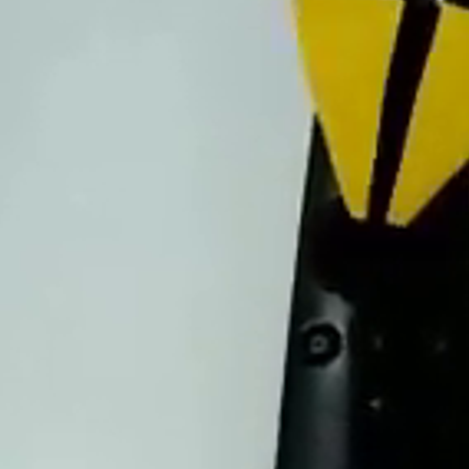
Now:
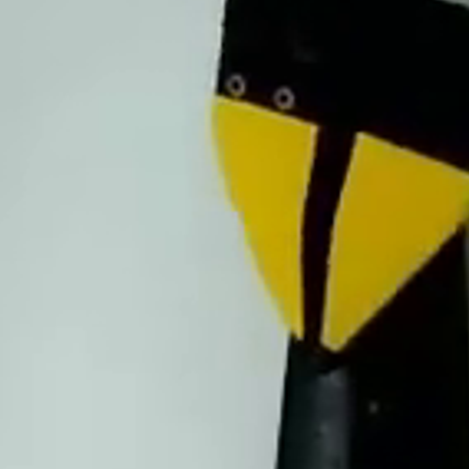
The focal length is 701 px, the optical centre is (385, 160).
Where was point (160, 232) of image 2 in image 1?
[152, 213]
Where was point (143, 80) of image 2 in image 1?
[133, 49]
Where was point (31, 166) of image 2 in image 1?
[21, 147]
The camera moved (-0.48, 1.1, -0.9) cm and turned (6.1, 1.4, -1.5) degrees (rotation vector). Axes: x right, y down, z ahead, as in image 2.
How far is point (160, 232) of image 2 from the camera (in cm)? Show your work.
Same point in image 1: (152, 213)
Lens distortion: too large to triangulate
Depth ~ 17.4 cm
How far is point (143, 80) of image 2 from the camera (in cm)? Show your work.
Same point in image 1: (133, 49)
Lens distortion: too large to triangulate
Depth ~ 21.1 cm
